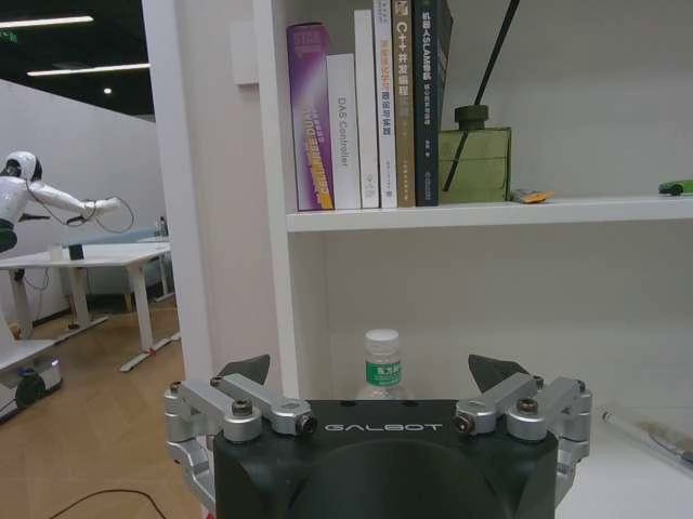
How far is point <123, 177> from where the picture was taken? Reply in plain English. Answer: Approximately 15.4 feet.
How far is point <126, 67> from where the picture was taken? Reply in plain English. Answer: Close to 17.2 feet.
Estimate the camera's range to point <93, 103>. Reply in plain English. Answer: It's 17.7 feet away.
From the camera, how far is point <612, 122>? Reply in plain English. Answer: 2.0 feet from the camera.
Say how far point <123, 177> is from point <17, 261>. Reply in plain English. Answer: Around 6.8 feet, point to point.
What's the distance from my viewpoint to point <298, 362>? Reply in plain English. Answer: About 1.6 feet.
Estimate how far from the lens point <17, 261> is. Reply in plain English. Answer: Approximately 9.4 feet.
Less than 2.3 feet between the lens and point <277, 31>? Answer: yes
